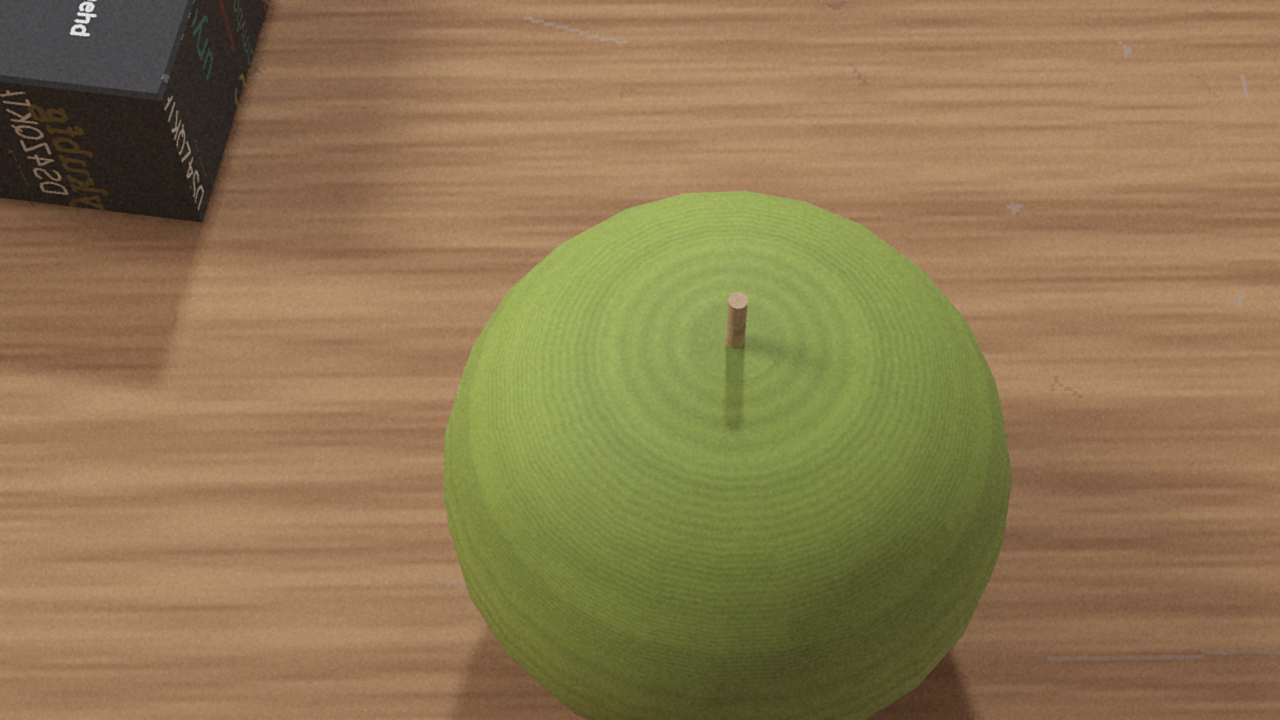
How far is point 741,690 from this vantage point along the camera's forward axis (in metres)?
0.275

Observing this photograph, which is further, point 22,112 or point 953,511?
point 22,112

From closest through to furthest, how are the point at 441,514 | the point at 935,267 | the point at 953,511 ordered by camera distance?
1. the point at 953,511
2. the point at 441,514
3. the point at 935,267

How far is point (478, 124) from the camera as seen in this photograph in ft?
1.264

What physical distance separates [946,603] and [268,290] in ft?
0.474

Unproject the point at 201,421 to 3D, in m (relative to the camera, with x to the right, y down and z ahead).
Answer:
(-0.075, 0.011, 0.354)

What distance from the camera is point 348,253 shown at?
371 mm

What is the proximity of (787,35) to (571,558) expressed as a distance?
0.156 metres

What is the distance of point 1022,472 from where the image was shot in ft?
1.144

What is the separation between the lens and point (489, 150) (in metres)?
0.382

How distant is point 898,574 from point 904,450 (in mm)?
16

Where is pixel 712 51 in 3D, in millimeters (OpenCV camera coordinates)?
(14, -59, 394)

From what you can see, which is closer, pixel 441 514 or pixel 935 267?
pixel 441 514

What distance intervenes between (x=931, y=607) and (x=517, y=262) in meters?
0.121

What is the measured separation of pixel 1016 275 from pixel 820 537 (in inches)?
4.59

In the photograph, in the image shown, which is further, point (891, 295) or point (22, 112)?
point (22, 112)

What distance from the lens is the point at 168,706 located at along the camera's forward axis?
1.078 feet

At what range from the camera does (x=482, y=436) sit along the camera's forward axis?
28.4cm

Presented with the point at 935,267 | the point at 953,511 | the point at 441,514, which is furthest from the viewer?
the point at 935,267

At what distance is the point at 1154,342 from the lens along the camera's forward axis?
36.1 cm

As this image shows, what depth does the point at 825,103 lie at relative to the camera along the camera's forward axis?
0.388m

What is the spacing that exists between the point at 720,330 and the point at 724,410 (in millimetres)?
12

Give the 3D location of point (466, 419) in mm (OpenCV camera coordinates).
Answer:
(-24, 8, 290)
